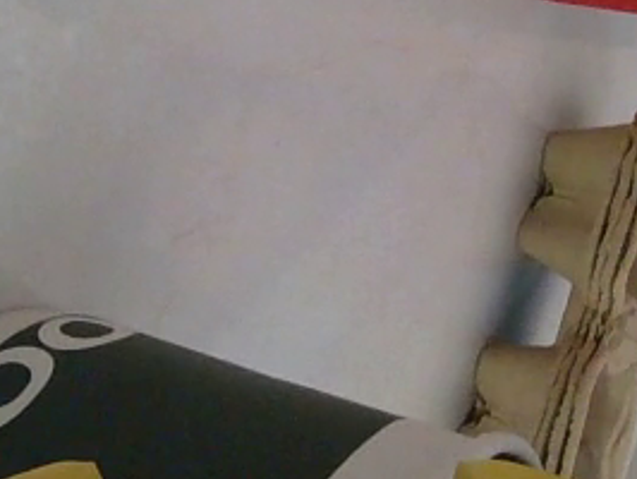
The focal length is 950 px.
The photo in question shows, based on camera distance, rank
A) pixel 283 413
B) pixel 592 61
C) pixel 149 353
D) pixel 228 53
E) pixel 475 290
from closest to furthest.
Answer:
1. pixel 283 413
2. pixel 149 353
3. pixel 228 53
4. pixel 475 290
5. pixel 592 61

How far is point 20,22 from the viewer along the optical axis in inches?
7.19

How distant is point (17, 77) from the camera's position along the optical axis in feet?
0.610

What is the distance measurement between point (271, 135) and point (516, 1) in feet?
0.543

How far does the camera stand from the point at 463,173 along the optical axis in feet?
1.270

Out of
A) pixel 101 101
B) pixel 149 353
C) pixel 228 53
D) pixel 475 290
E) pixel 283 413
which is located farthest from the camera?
pixel 475 290

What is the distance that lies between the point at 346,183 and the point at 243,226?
0.054 meters

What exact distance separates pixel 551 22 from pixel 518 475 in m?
0.366

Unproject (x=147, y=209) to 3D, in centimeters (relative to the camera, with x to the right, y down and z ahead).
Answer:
(-4.2, -0.8, 23.0)

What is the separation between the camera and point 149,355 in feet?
0.586

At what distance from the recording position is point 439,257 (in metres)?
0.388

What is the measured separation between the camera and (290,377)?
315 mm

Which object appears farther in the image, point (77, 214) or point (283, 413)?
point (77, 214)

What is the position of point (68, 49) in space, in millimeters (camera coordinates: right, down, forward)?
(-53, -40, 195)

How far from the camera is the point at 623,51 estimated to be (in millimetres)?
521

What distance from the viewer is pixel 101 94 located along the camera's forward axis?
0.207 m

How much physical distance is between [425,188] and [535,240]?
111 mm

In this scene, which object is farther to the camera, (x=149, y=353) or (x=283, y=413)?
(x=149, y=353)

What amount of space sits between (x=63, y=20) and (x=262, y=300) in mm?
119

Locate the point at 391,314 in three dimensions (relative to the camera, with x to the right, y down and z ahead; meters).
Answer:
(0.027, 0.028, 0.366)

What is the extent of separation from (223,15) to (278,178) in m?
0.057

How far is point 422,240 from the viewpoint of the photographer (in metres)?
0.371

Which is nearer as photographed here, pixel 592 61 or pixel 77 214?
pixel 77 214
